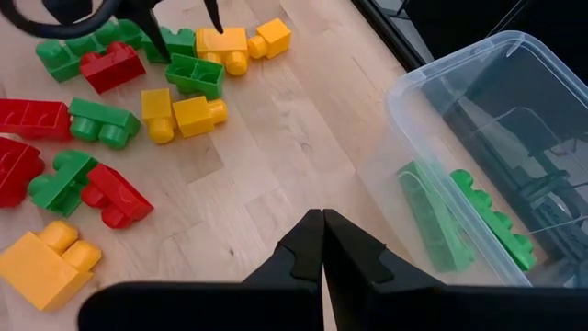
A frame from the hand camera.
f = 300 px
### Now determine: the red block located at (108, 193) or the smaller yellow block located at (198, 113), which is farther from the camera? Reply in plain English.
Of the red block located at (108, 193) and the smaller yellow block located at (198, 113), the more distant from the viewpoint is the smaller yellow block.

